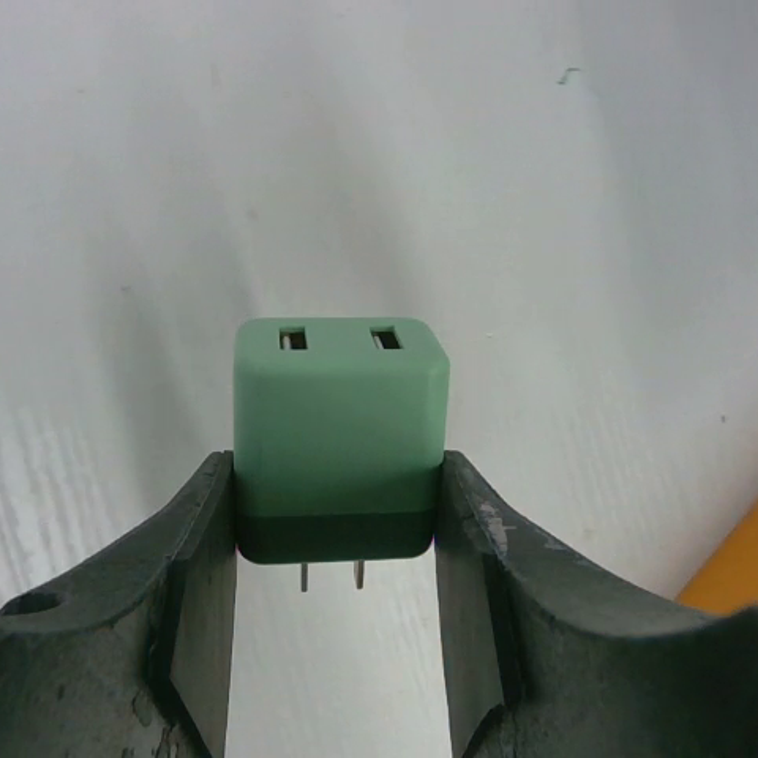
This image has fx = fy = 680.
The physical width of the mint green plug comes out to 4 centimeters.
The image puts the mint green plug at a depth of 12 centimeters.
